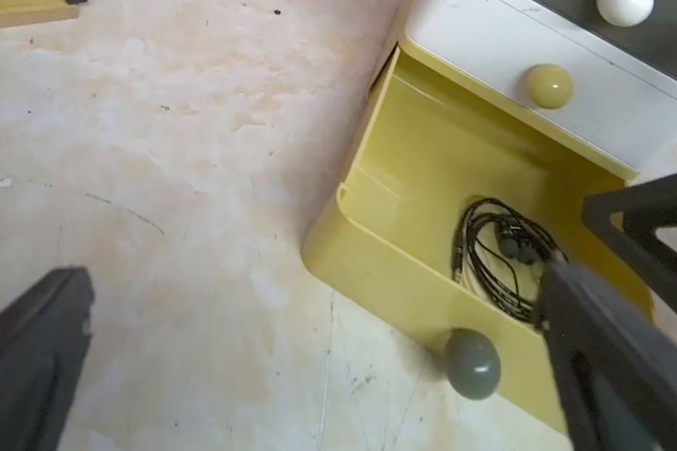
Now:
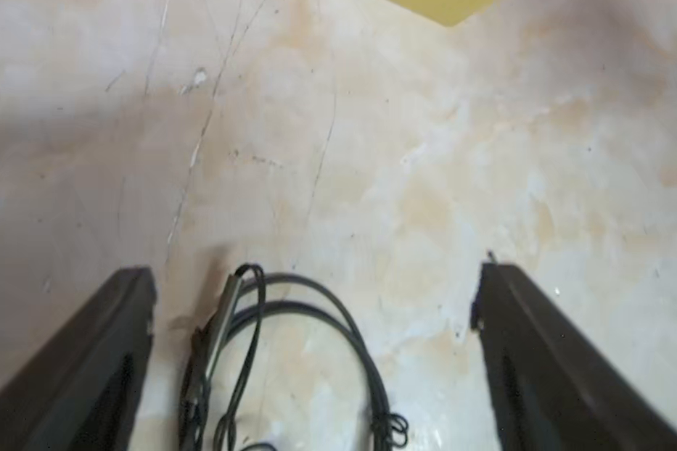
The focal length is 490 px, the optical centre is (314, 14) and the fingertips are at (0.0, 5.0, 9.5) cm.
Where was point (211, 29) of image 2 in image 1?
[363, 438]
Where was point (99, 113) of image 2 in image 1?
out of view
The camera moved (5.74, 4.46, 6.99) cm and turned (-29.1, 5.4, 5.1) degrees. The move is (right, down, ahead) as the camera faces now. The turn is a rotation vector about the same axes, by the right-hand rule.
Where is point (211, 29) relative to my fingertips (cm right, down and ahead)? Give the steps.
In image 1: (363, 438)
Lens distortion: small
Corrected for the turn = (363, 438) rotated by (29.1, -5.4, -5.1) degrees = (329, 112)
Disparity in x = 329 - 211 = 118 px
Pixels from centre = 329 - 314 = 15 px
Depth = (focal length * move right - pixels from centre * move ahead) / disparity = (490 * 5.74 - 15 * 6.99) / 118 = (2812.6 - 104.85) / 118 = 2707.75 / 118 = 22.9 cm
Right of the camera = (x - centre x) * depth / focal length = (211 - 314) * 22.9 / 490 = -4.8 cm
Down from the camera = (y - centre y) * depth / focal length = (29 - 14) * 22.9 / 490 = 0.7 cm
From the fingertips = (right, down, depth) - fingertips = (-4.8, 0.7, 22.9) - (0.0, 5.0, 9.5) = (-4.8, -4.3, 13.4) cm
Between the fingers? no
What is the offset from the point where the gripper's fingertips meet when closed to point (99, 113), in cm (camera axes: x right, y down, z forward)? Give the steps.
In image 1: out of view, so can't triangulate
Depth: about 19.7 cm
Right of the camera: about -8.6 cm
Down from the camera: about 3.7 cm
From the fingertips = (right, down, depth) - fingertips = (-8.6, 3.7, 19.7) - (0.0, 5.0, 9.5) = (-8.6, -1.3, 10.2) cm
Between the fingers? no
